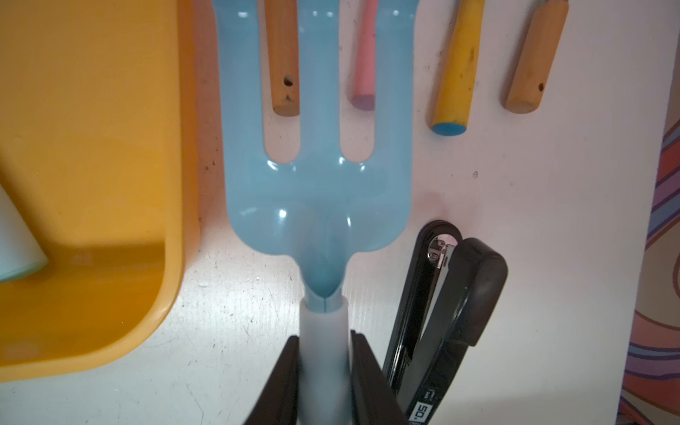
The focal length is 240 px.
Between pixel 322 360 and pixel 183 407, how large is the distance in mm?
190

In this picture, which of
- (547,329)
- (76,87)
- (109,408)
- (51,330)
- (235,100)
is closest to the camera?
(235,100)

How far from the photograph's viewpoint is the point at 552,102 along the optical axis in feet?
0.72

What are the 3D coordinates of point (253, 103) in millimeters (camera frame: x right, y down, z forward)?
(-27, -36, 84)

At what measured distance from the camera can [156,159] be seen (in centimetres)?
16.6

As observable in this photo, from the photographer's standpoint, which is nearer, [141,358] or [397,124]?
[397,124]

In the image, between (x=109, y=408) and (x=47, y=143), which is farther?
(x=109, y=408)

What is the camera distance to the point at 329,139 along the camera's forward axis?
85mm

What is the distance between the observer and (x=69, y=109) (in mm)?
156

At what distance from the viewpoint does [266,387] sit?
0.220 ft

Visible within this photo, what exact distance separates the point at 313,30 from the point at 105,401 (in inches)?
10.62

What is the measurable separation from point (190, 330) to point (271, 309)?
63 mm

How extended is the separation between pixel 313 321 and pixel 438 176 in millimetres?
176

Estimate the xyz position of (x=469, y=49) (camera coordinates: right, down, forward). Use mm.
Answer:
(107, -116, 182)

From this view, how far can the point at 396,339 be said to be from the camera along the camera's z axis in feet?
0.68

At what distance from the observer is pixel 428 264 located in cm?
20.1

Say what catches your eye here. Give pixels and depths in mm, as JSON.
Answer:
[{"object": "black stapler", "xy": [452, 302], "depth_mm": 159}]

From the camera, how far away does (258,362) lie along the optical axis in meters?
0.20
